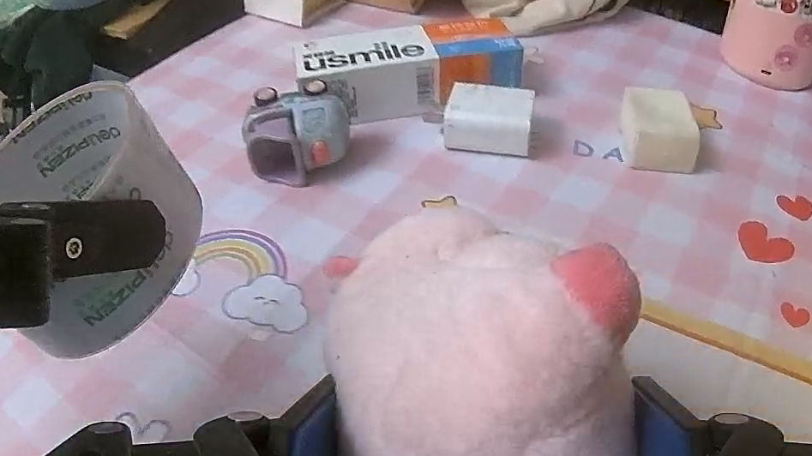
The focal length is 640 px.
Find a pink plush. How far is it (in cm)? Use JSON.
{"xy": [475, 345], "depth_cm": 10.7}
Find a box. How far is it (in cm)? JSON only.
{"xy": [385, 74], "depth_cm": 38.4}
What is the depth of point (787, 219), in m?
0.349
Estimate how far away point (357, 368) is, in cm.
11.4
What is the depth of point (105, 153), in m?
0.203
